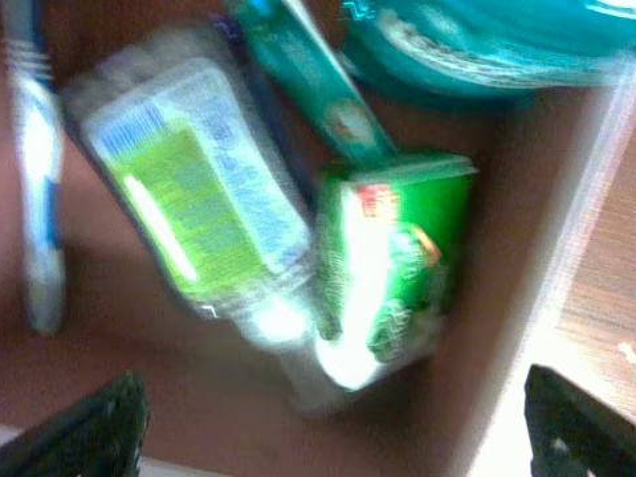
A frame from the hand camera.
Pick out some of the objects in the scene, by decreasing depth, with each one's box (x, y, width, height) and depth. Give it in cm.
1. green packet: [232, 0, 164, 168], 18.1 cm
2. blue pen: [0, 0, 65, 334], 16.2 cm
3. green packet: [62, 26, 252, 322], 15.8 cm
4. green packet: [315, 154, 161, 236], 15.0 cm

